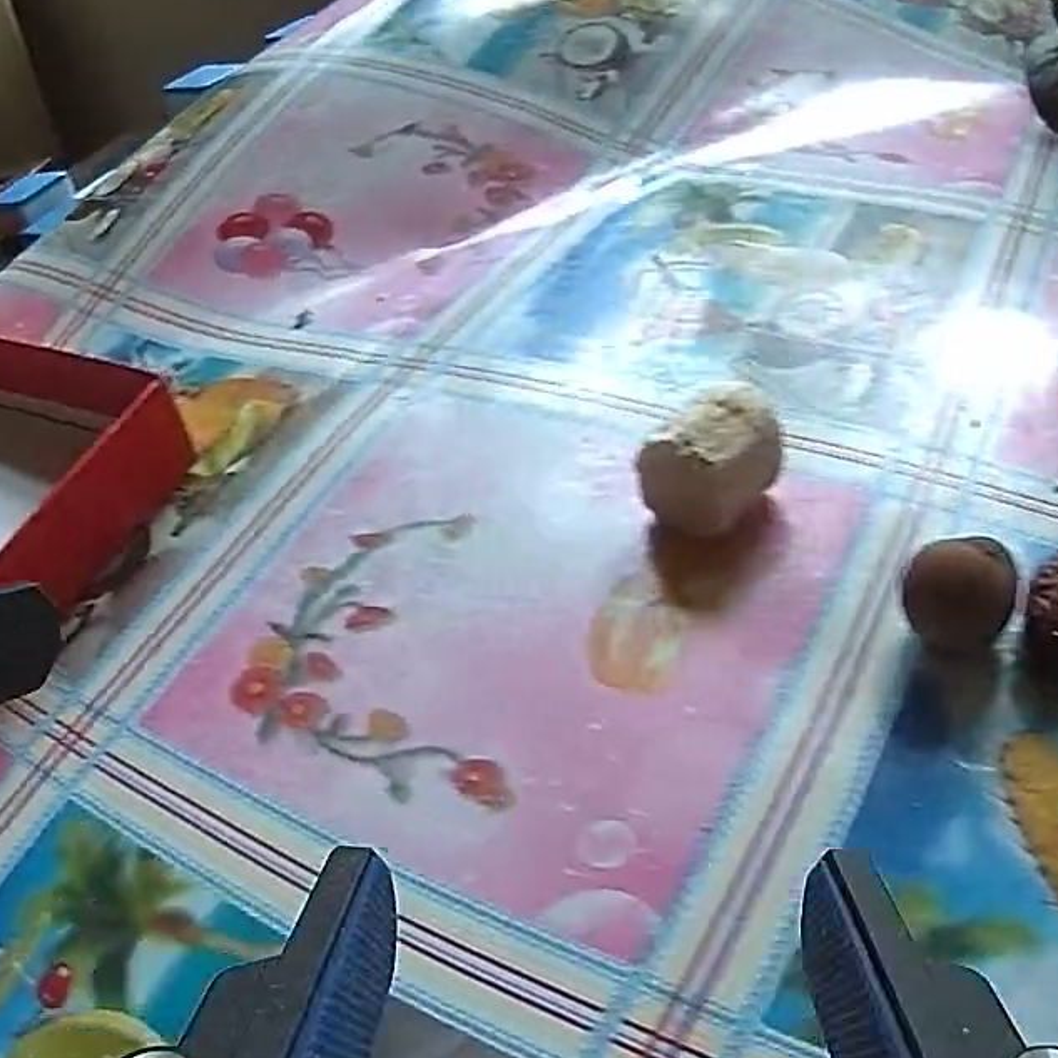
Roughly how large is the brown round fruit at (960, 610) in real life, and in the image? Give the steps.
True size ≈ 2.2 cm
Edges: (960, 539), (960, 651)
Size in pixels = 651 − 539 = 112 px
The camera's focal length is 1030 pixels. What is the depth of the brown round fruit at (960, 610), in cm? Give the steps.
Distance = focal length × true size / size in pixels = 1030 × 2.2 / 112 = 20.2 cm
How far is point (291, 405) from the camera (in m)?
0.29
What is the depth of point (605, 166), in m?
0.37
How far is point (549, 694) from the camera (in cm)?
20.9
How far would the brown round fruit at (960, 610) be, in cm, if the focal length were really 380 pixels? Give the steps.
Distance = focal length × true size / size in pixels = 380 × 2.2 / 112 = 7.5 cm
